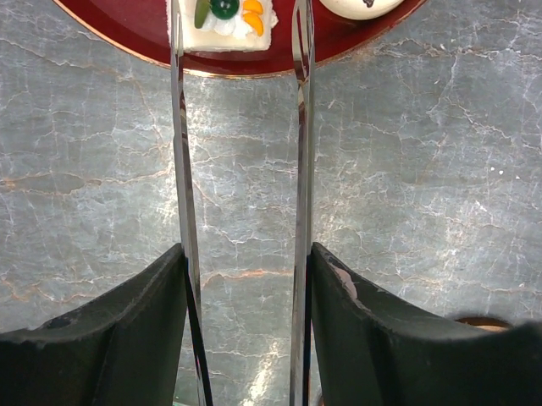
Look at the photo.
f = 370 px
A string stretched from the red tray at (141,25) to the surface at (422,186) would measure 222 millimetres.
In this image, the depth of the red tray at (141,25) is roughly 226 millimetres.
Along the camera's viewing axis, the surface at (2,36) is 227 millimetres out.
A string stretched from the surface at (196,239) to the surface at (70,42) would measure 160 millimetres.
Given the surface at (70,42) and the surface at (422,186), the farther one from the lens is the surface at (422,186).
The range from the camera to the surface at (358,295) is 91 millimetres.
